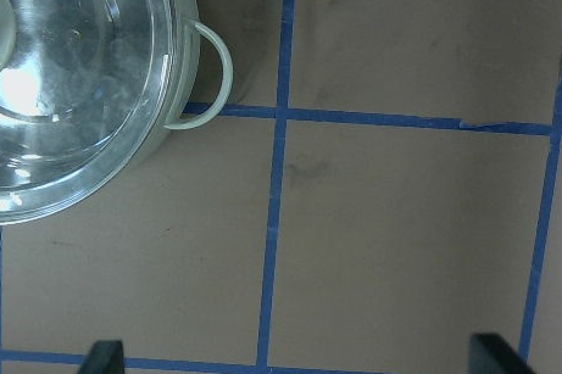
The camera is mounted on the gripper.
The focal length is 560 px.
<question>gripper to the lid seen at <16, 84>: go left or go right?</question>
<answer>left</answer>
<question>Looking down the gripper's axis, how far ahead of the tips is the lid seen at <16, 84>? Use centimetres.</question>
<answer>23.1 cm</answer>
